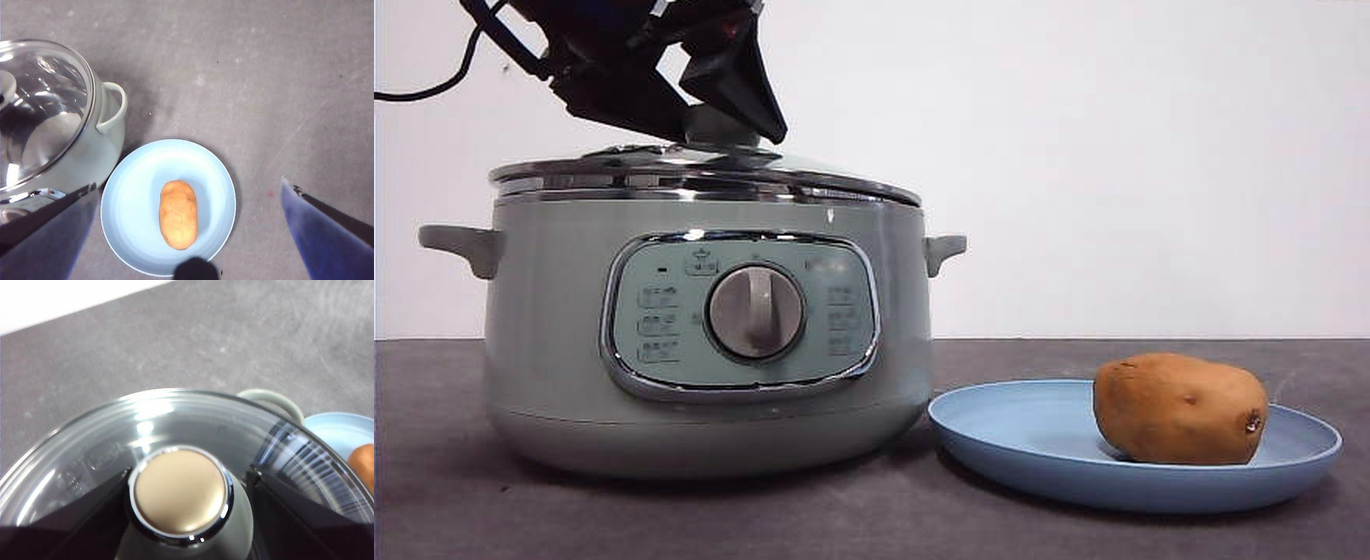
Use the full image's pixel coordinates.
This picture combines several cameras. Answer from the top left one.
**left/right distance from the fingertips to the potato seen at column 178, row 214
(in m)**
0.017 meters to the left or so.

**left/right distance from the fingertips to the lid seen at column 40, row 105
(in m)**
0.259 meters to the left or so.

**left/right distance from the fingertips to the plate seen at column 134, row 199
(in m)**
0.088 meters to the left or so.

